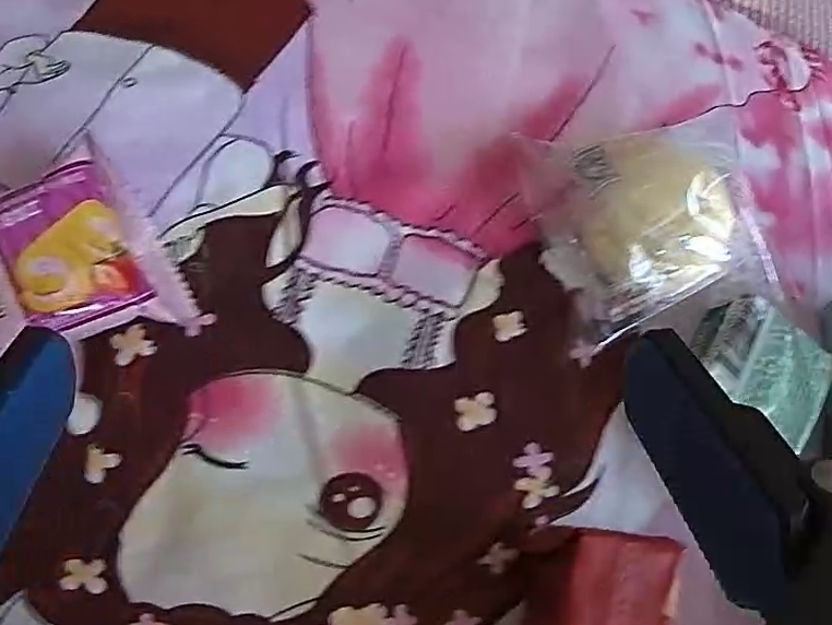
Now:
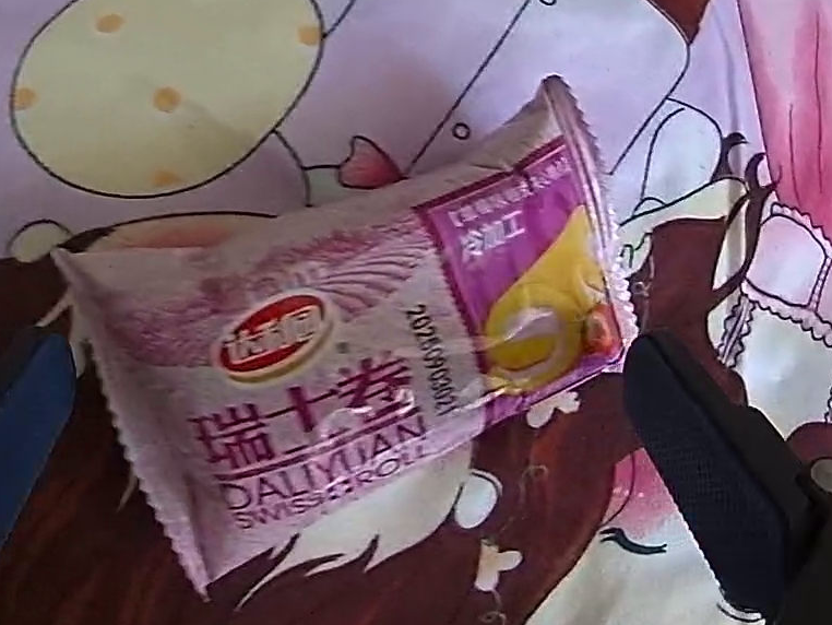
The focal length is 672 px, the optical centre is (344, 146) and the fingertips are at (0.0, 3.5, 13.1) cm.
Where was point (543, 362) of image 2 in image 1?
[60, 291]
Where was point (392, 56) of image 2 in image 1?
[20, 135]
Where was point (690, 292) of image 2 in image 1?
[242, 269]
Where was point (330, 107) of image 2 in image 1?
out of view
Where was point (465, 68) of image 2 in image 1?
[65, 136]
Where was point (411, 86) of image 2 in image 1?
[29, 151]
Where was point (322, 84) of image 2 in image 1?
out of view
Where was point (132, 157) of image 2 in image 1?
out of view
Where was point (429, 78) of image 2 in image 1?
[41, 145]
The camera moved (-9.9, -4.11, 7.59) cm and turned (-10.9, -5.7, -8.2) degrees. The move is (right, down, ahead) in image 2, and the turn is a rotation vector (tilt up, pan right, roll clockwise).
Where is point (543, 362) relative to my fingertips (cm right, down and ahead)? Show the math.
In image 1: (60, 291)
Lens distortion: too large to triangulate
Depth ≈ 10.9 cm
Right of the camera ≈ 3.5 cm
Down from the camera ≈ 3.8 cm
Offset = (right, down, depth) − fingertips = (3.5, 3.8, 10.9) − (0.0, 3.5, 13.1) = (3.5, 0.3, -2.2) cm
Between the fingers? maybe
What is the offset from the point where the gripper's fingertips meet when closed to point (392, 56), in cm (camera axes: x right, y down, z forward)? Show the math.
In image 1: (20, 135)
Lens distortion: too large to triangulate
Depth ≈ 14.9 cm
Right of the camera = (x − centre x) × depth ÷ focal length = (392 − 344) × 14.9 ÷ 672 = 1.1 cm
Down from the camera = (y − centre y) × depth ÷ focal length = (56 − 146) × 14.9 ÷ 672 = -2.0 cm
Offset = (right, down, depth) − fingertips = (1.1, -2.0, 14.9) − (0.0, 3.5, 13.1) = (1.1, -5.5, 1.8) cm
Between the fingers? no
